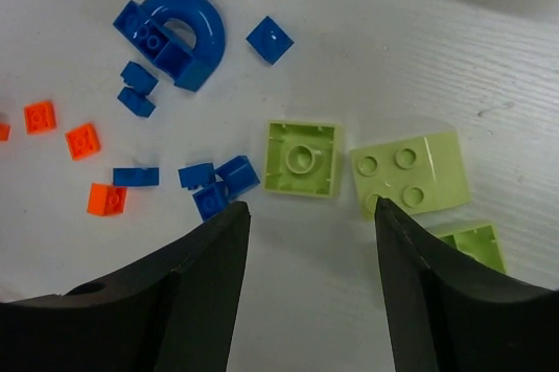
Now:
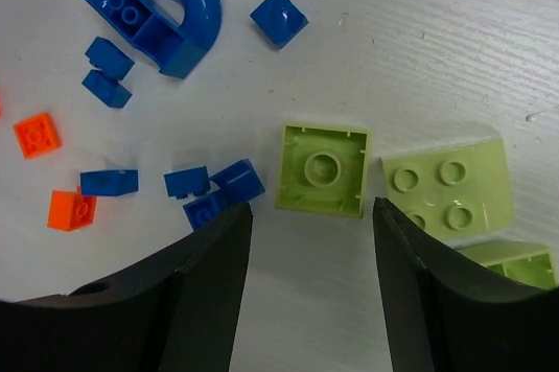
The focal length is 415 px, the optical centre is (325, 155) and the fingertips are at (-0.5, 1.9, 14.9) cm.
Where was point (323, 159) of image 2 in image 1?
[300, 150]
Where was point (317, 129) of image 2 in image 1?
[294, 124]
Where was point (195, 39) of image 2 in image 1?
[204, 59]
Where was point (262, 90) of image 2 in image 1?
[257, 99]
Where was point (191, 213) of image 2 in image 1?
[199, 201]
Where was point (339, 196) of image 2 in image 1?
[313, 180]
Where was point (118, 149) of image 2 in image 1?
[144, 150]
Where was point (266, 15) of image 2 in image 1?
[259, 38]
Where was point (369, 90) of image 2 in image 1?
[342, 95]
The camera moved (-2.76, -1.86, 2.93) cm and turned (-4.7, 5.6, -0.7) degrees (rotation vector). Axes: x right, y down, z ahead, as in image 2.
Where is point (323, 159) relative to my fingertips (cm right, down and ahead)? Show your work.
In image 1: (300, 150)
Lens distortion: small
Corrected for the turn = (300, 150) rotated by (4.7, -5.6, 0.7) degrees = (259, 115)
Disparity in x = 259 - 323 = -64 px
Pixels from centre = 259 - 325 = -66 px
Depth = (focal length * move right - pixels from centre * move ahead) / disparity = (415 * (-2.76) - (-66) * 2.93) / (-64) = (-1145.4 - (-193.38)) / (-64) = -952.02 / (-64) = 14.9 cm
Right of the camera = (x - centre x) * depth / focal length = (323 - 325) * 14.9 / 415 = -0.1 cm
Down from the camera = (y - centre y) * depth / focal length = (159 - 155) * 14.9 / 415 = 0.1 cm
Offset = (right, down, depth) - fingertips = (-0.1, 0.1, 14.9) - (-0.5, 1.9, 14.9) = (0.4, -1.8, 0.0) cm
Is that point where the fingertips would close? maybe
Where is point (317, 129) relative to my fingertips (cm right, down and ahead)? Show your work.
In image 1: (294, 124)
Lens distortion: small
Corrected for the turn = (294, 124) rotated by (4.7, -5.6, 0.7) degrees = (253, 88)
Disparity in x = 253 - 317 = -64 px
Pixels from centre = 253 - 325 = -72 px
Depth = (focal length * move right - pixels from centre * move ahead) / disparity = (415 * (-2.76) - (-72) * 2.93) / (-64) = (-1145.4 - (-210.96)) / (-64) = -934.44 / (-64) = 14.6 cm
Right of the camera = (x - centre x) * depth / focal length = (317 - 325) * 14.6 / 415 = -0.3 cm
Down from the camera = (y - centre y) * depth / focal length = (129 - 155) * 14.6 / 415 = -0.9 cm
Offset = (right, down, depth) - fingertips = (-0.3, -0.9, 14.6) - (-0.5, 1.9, 14.9) = (0.2, -2.8, -0.3) cm
Is that point where the fingertips would close? no
